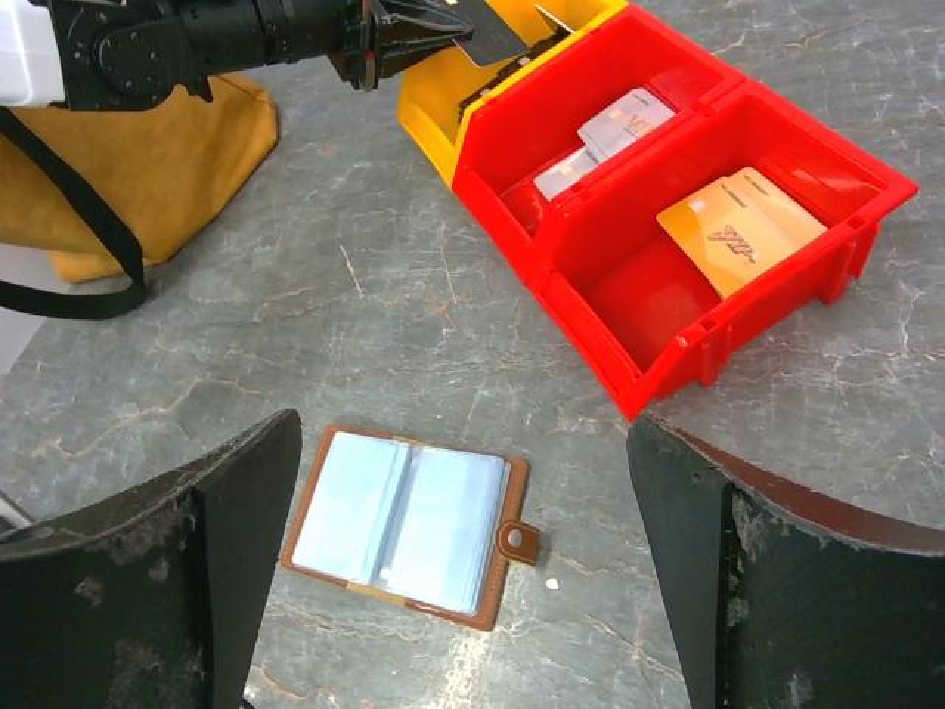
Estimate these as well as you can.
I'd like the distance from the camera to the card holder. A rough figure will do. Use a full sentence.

The depth at the card holder is 37 cm.

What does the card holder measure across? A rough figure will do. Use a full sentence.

Measured across, the card holder comes to 10 cm.

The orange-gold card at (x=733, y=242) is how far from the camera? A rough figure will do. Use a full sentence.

The orange-gold card at (x=733, y=242) lies at roughly 36 cm from the camera.

